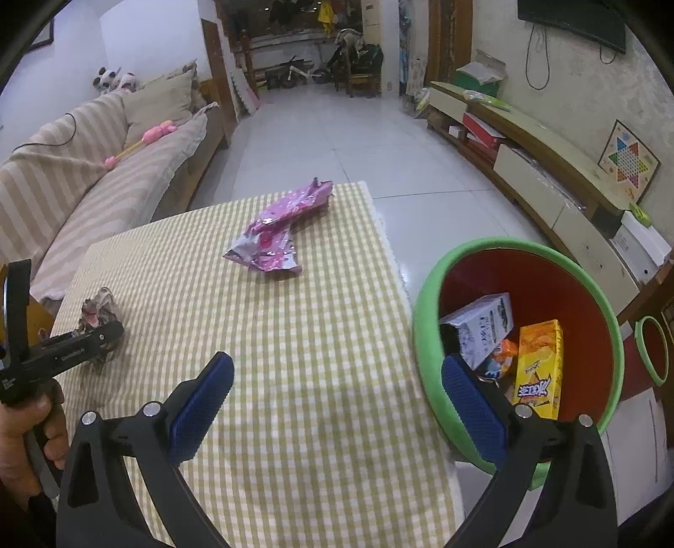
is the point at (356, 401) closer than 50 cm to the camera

Yes.

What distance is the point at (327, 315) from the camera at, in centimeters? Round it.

From the viewpoint of this photo, the point at (327, 315) is 23 cm away.

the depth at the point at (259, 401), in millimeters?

The point at (259, 401) lies at roughly 184 mm from the camera.

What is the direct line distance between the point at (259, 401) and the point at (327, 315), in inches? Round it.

The Euclidean distance from the point at (259, 401) to the point at (327, 315) measures 4 in.

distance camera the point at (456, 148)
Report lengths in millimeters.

In camera coordinates, the point at (456, 148) has a depth of 1462 mm.

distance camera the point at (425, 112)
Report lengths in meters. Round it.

The range from the camera to the point at (425, 112) is 1.78 m.

